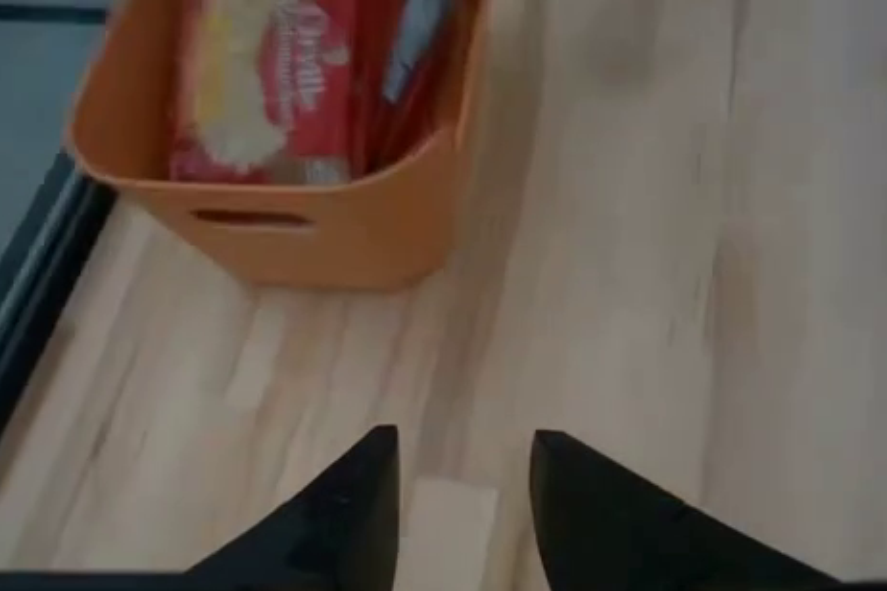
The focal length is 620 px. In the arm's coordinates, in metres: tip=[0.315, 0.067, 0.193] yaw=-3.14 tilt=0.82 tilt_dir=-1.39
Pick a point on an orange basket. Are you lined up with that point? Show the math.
Orange basket: at (359, 233)
Where the gripper would land if lowered straight down: (521, 574)
Gap right in the picture ≈ -0.060 m
Gap up in the picture ≈ 0.142 m
Picture right, in the arm's axes = (cos(yaw), sin(yaw)) = (cos(-3.14), sin(-3.14)) = (-1.000, -0.002)
Picture up, in the arm's axes = (-sin(yaw), cos(yaw)) = (0.002, -1.000)
Move = gap right × picture right + gap up × picture up = -0.060 × (-1.000, -0.002) + 0.142 × (0.002, -1.000) = (0.060, -0.142) m
Target = tip + move = (0.315, 0.067) + (0.060, -0.142) = (0.375, -0.075) m
Distance to move = √(0.060² + (-0.142)²) = 0.154 m
Lined up (within 0.02 m)? 0.154 ≥ 0.02, so no
